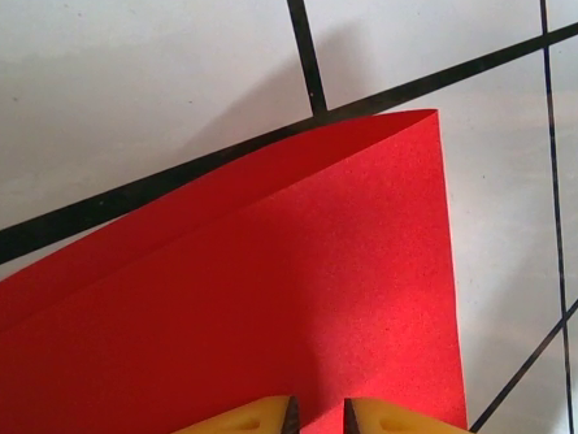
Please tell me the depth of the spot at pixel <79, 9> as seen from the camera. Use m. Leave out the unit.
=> 0.068
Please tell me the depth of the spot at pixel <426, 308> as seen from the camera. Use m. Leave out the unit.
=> 0.107
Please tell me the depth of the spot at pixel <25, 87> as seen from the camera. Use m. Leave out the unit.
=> 0.065
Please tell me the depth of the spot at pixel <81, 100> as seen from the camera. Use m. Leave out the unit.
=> 0.069
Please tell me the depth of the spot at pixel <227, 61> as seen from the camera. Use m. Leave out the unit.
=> 0.083
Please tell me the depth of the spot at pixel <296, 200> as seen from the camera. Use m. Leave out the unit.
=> 0.081
